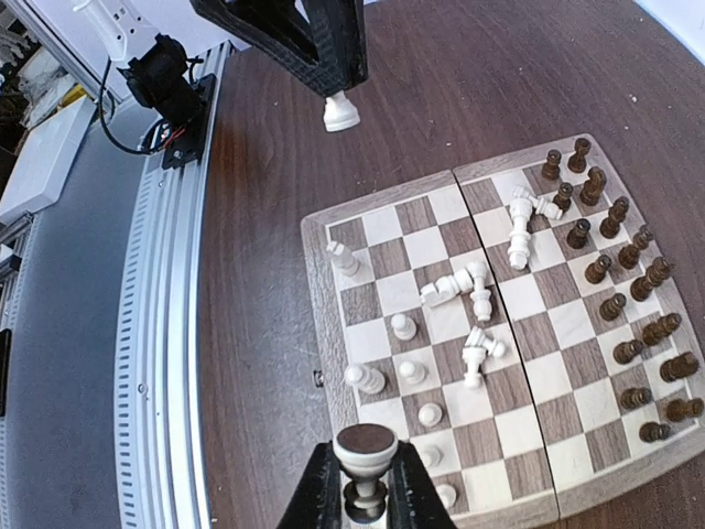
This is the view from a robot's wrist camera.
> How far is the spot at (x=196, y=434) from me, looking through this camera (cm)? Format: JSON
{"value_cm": 30.5}
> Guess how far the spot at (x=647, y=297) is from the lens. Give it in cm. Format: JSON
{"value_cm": 21.6}
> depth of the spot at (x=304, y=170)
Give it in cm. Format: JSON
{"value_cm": 39.7}
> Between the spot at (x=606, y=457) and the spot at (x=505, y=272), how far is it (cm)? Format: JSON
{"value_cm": 15.6}
